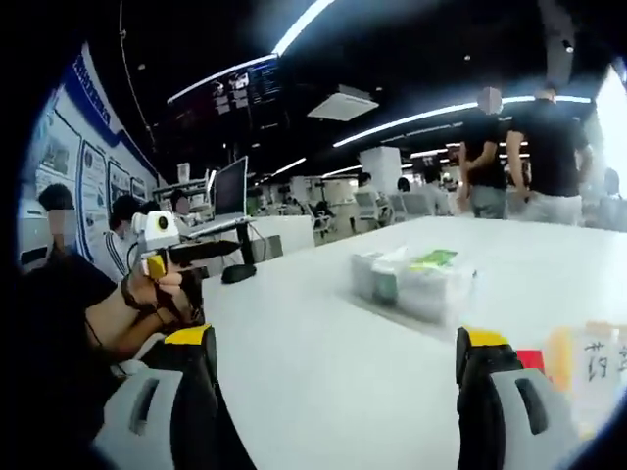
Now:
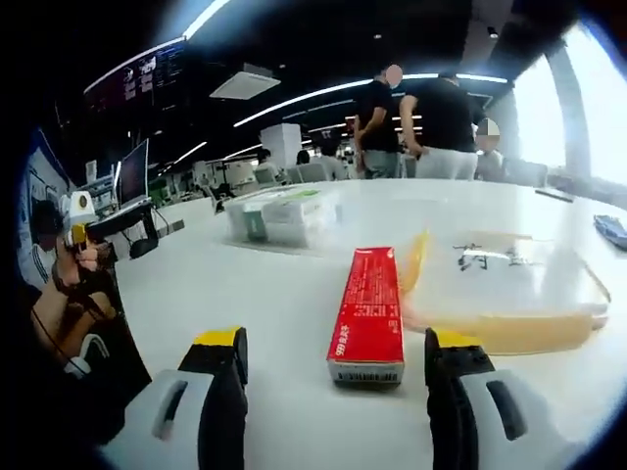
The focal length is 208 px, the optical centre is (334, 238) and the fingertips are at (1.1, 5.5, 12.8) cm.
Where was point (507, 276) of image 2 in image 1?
out of view
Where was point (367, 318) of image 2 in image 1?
out of view
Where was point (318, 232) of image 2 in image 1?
[456, 309]
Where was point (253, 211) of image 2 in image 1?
[384, 273]
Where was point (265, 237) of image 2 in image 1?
[395, 302]
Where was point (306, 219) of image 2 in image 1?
[447, 297]
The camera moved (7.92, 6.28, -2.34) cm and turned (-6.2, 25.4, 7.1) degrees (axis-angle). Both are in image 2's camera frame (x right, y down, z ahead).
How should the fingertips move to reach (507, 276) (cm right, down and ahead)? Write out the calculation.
Same point in image 1: out of view, so can't triangulate
Depth by eye ≈ 13.7 cm
Right of the camera ≈ 15.6 cm
Down from the camera ≈ 3.5 cm
From the fingertips = (right, down, depth) - fingertips = (15.6, 3.5, 13.7) - (1.1, 5.5, 12.8) = (14.5, -2.0, 0.9) cm
Between the fingers? no
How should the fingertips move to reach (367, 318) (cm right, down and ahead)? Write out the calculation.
Same point in image 1: out of view, so can't triangulate
Depth by eye ≈ 12.1 cm
Right of the camera ≈ 2.0 cm
Down from the camera ≈ 5.0 cm
From the fingertips = (right, down, depth) - fingertips = (2.0, 5.0, 12.1) - (1.1, 5.5, 12.8) = (0.9, -0.5, -0.7) cm
Between the fingers? yes
